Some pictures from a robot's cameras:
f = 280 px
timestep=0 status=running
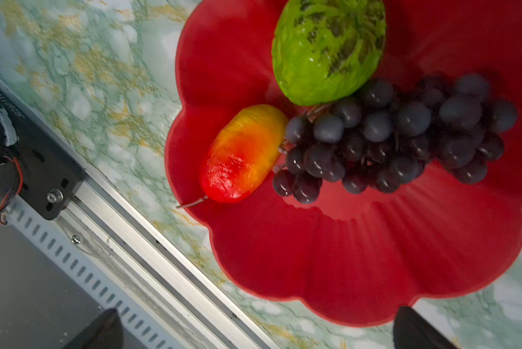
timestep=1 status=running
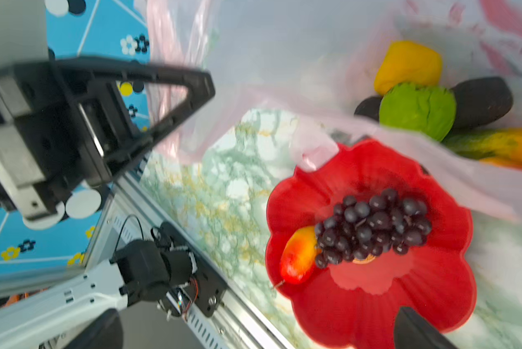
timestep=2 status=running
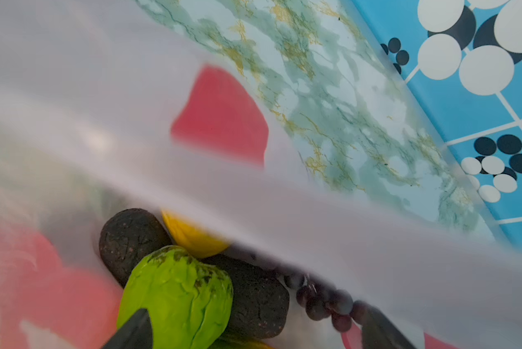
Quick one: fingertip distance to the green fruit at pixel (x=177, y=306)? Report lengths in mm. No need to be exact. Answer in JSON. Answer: {"value_mm": 95}
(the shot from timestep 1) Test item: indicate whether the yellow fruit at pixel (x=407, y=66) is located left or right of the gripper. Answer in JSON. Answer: {"value": "right"}
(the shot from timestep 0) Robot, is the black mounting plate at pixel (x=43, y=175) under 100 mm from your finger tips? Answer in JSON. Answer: {"value": false}
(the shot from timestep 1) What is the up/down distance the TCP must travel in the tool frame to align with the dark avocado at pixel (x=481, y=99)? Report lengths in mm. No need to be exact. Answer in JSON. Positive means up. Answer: {"up_mm": 16}
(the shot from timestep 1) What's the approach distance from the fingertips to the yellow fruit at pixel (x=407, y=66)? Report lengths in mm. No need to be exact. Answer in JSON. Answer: {"value_mm": 274}
